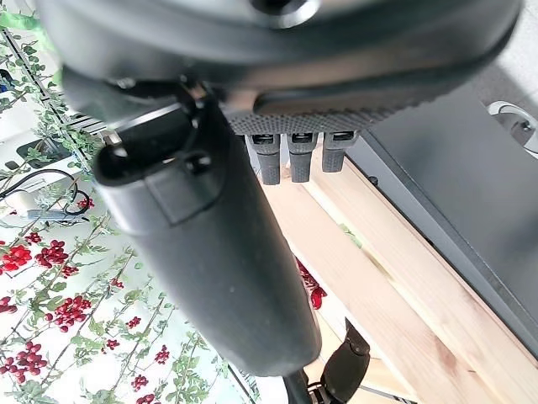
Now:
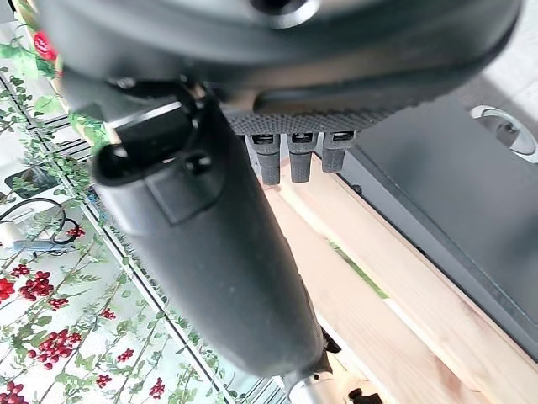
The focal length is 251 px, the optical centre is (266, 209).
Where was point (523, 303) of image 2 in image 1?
[519, 294]
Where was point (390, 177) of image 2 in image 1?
[406, 170]
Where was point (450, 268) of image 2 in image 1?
[455, 259]
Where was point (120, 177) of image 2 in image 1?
on the gripper
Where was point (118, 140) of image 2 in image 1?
on the gripper
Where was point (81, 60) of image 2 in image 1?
on the gripper
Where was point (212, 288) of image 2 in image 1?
on the gripper
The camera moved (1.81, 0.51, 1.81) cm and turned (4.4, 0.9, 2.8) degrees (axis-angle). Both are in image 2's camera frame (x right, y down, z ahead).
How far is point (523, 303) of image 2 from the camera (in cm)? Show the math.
Same point in image 1: (519, 294)
Lens distortion: too large to triangulate
Estimated depth ≈ 26.2 cm
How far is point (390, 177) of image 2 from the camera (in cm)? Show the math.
Same point in image 1: (406, 170)
Lens distortion: small
Without the rotation = (406, 170) rotated by (-4.4, -0.9, -2.8) degrees = (398, 183)
Disparity in x = 398 − 390 = 8 px, too small to triangulate
Estimated depth ≈ 29.3 cm
